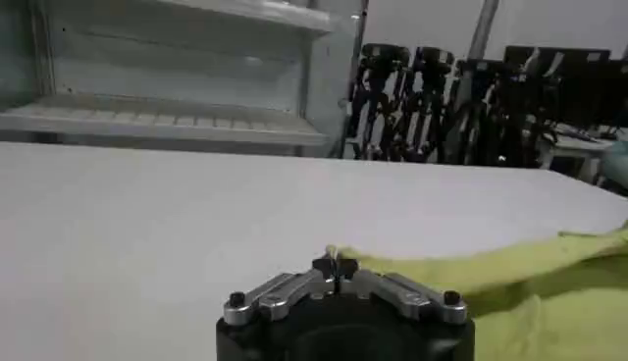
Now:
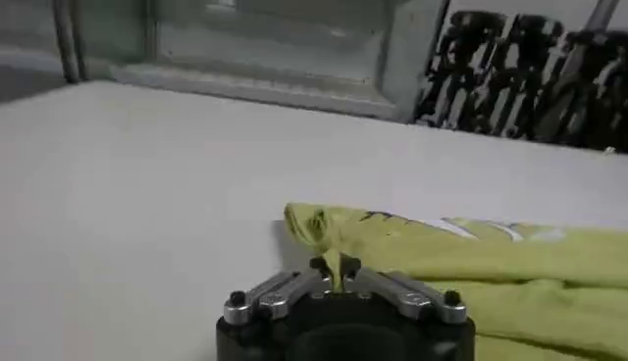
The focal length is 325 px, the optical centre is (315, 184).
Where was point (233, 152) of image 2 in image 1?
[169, 218]
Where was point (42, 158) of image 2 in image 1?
out of view
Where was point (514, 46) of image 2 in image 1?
[418, 74]
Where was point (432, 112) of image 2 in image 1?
[354, 135]
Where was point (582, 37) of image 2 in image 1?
[468, 65]
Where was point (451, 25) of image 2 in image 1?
[364, 57]
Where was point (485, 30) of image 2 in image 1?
[393, 61]
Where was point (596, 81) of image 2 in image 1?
[483, 101]
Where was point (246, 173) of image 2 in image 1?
[190, 243]
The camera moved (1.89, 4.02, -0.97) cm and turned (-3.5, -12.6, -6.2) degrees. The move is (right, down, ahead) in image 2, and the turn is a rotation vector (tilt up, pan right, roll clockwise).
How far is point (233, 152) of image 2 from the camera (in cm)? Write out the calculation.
Same point in image 1: (169, 218)
Lens distortion: small
With the camera's turn undone = (169, 218) rotated by (3.5, 12.6, 6.2) degrees = (247, 185)
Disparity in y = 185 - 152 = 33 px
Pixels from centre = 185 - 184 = 1 px
Depth = (focal length * move down - pixels from centre * move ahead) / disparity = (325 * 4.02 - 1 * (-0.97)) / 33 = (1306.5 - (-0.97)) / 33 = 1307.47 / 33 = 39.6 cm
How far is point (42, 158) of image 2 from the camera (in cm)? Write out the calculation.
Same point in image 1: out of view, so can't triangulate
Depth ~ 30.7 cm
